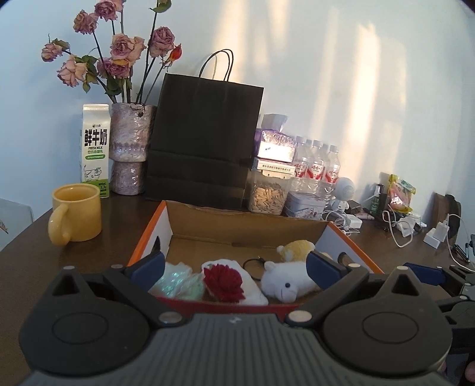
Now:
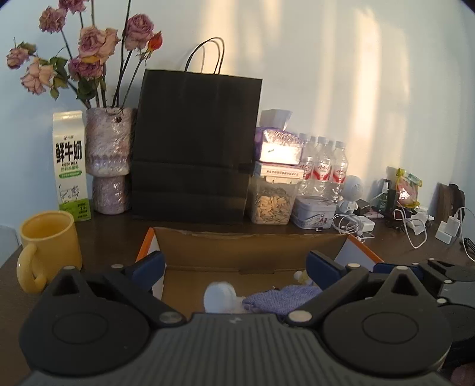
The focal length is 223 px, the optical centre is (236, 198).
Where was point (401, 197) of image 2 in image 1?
[393, 201]
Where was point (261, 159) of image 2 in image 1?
[259, 155]
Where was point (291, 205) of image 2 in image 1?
[284, 198]
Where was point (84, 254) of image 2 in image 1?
[103, 222]
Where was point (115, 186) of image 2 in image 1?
[132, 170]
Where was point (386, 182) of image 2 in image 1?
[378, 186]
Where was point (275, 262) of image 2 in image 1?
[263, 239]
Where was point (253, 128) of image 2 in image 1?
[254, 129]
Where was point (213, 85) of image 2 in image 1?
[222, 91]
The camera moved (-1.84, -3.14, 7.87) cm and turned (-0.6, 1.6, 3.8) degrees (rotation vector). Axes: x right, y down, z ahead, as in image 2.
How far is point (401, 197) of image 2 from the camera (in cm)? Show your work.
Match in image 1: (393, 201)
Lens distortion: too large to triangulate
Depth by eye ≈ 69.6 cm
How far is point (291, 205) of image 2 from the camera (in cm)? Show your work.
Match in image 1: (284, 198)
Lens distortion: small
With the camera's turn undone = (284, 198) rotated by (0.6, -1.6, -3.8) degrees = (277, 193)
Shift in x = 277 - 291 = -14 px
Pixels from centre = 277 - 236 = 41 px
Depth = (focal length · move right - pixels from centre · move ahead) / shift = (223 · (-1.84) - 41 · 7.87) / (-14) = (-410.32 - 322.67) / (-14) = -732.99 / (-14) = 52.4 cm
